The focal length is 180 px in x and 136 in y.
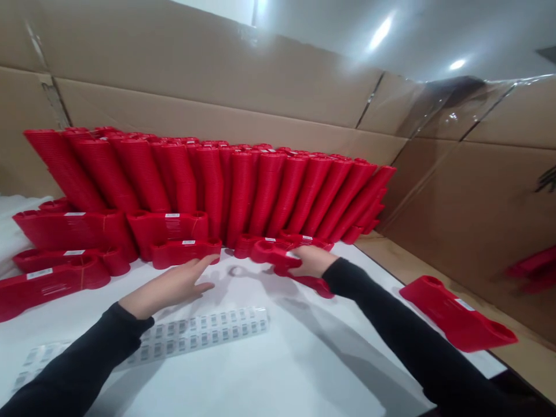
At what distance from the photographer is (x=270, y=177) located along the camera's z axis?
411 mm

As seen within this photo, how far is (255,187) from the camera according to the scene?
428mm

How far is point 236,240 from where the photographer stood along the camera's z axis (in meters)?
0.457

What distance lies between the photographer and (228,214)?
1.494 ft

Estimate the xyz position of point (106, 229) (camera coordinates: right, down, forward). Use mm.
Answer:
(-331, 53, 317)

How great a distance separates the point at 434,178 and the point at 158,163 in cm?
73.6

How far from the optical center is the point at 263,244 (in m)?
0.353

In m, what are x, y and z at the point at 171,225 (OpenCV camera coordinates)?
(-0.225, 0.049, 0.364)

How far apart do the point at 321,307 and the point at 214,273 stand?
24.6 centimetres

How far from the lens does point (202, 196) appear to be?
395mm

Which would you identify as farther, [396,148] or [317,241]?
[396,148]

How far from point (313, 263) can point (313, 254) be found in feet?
0.062

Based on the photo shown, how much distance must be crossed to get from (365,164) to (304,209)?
0.682ft

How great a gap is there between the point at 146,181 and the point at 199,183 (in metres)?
0.098

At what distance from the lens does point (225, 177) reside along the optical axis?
0.393 meters

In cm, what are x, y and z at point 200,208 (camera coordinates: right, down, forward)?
(-18.0, -0.1, 40.6)

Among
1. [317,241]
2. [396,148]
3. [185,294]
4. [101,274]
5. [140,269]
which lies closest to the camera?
[185,294]

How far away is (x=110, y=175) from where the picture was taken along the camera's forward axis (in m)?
0.290

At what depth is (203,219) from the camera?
1.238ft

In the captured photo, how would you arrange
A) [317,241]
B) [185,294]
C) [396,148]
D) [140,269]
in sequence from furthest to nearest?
[396,148], [317,241], [140,269], [185,294]

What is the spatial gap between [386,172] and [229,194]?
0.408 m

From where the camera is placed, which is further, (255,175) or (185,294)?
(255,175)

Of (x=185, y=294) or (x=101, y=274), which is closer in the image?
(x=185, y=294)
